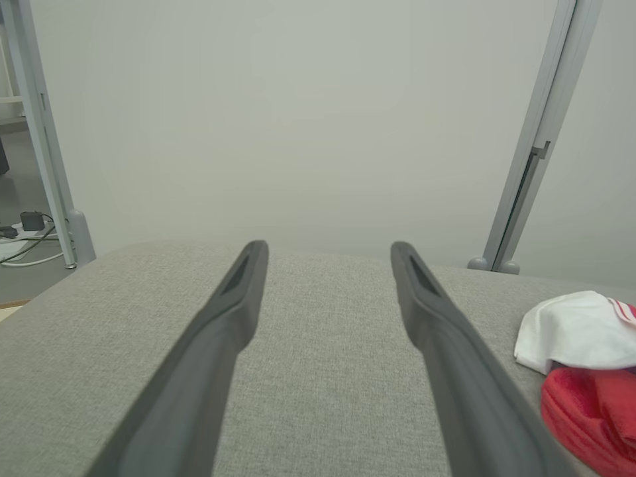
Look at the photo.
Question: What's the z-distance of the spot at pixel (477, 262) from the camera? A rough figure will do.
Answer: 69 centimetres

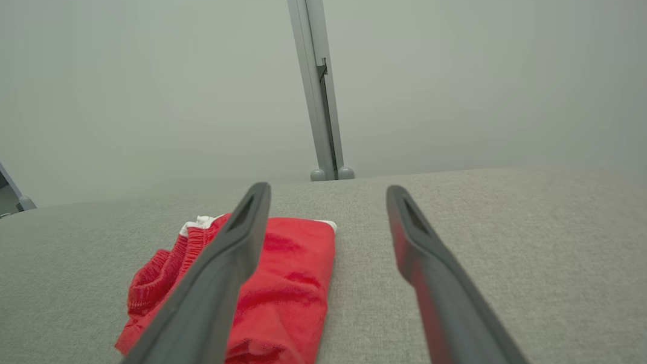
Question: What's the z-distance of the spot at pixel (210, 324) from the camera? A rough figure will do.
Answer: 6 centimetres

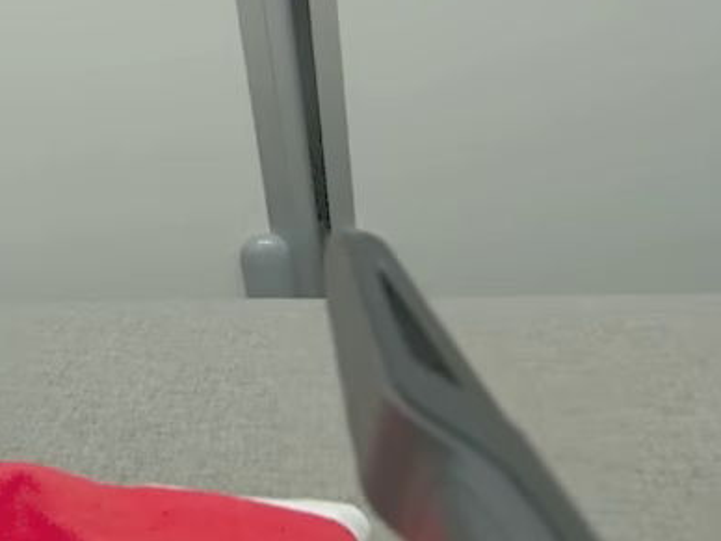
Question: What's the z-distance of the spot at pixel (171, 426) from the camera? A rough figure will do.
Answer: 32 centimetres

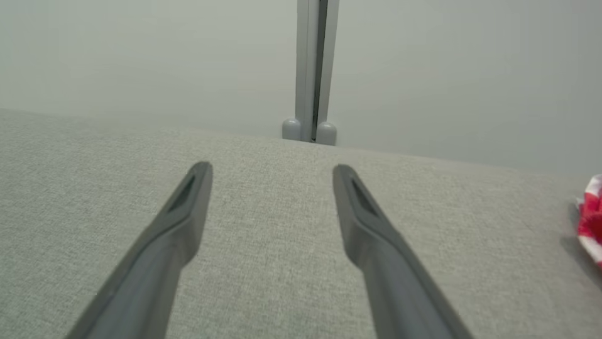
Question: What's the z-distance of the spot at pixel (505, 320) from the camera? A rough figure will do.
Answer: 17 centimetres

